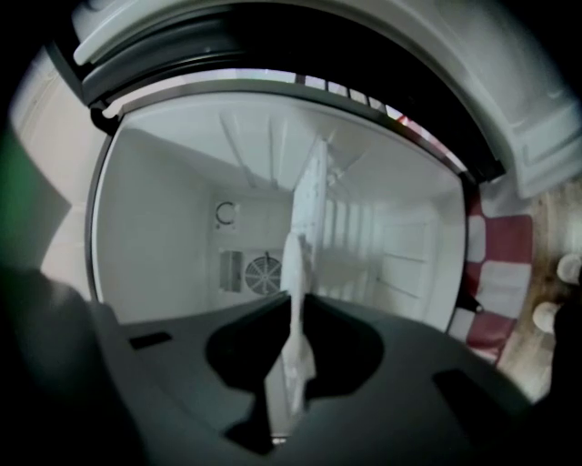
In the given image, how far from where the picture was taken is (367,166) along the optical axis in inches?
5.41

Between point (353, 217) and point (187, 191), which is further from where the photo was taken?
point (353, 217)

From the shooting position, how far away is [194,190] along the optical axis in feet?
0.630

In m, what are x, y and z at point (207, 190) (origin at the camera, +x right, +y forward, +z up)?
(-0.165, 0.236, 0.076)

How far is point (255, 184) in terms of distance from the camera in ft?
0.734

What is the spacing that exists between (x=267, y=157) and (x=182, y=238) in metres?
0.171

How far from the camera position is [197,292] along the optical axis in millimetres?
214

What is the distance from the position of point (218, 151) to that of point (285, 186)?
0.404 feet

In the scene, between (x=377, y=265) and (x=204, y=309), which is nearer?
(x=204, y=309)

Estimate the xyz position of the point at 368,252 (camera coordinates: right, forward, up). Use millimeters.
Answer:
(183, 305, -55)

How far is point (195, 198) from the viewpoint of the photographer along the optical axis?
202mm

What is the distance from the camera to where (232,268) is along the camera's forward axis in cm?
26.1

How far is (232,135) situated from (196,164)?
0.281ft

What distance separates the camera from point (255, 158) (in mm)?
144

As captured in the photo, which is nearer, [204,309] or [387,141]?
[387,141]

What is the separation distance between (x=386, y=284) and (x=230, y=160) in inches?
13.91

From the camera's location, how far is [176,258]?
0.163m

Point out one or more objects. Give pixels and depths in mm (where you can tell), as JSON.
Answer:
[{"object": "wire shelf", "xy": [313, 197]}, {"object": "white plate", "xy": [293, 260]}, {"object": "round fan vent", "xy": [265, 273], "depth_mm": 260}]
